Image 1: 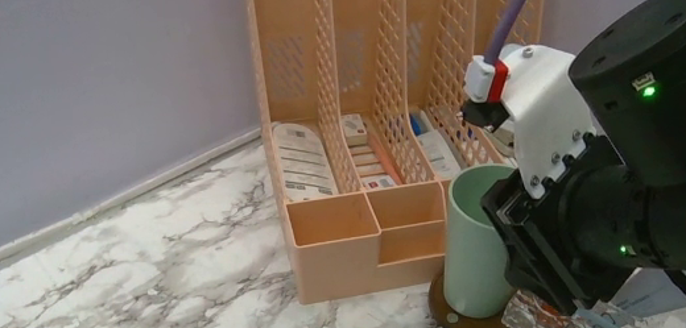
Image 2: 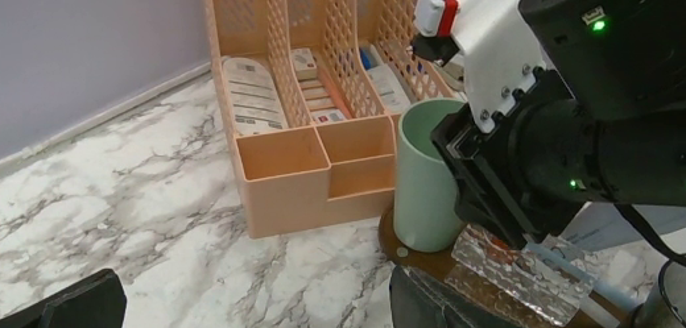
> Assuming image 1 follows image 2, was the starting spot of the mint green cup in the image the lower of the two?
No
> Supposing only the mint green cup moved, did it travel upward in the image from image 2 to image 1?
No
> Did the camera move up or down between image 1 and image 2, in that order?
Down
